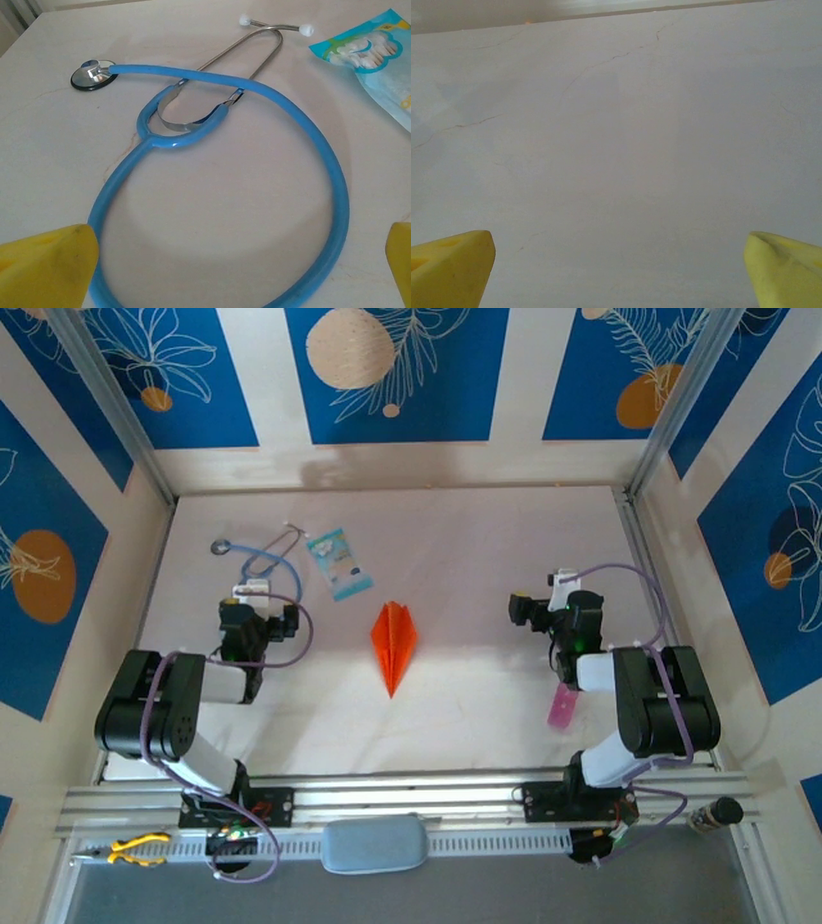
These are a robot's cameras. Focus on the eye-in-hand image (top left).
Query: Tell me the sideways distance I'd have to cover to line up with the blue stethoscope near column 221, row 102.
Result: Left: 15 mm.
Query: In gripper-forward terms, how far away is the blue stethoscope near column 221, row 102 from the tips?
Result: 153 mm.
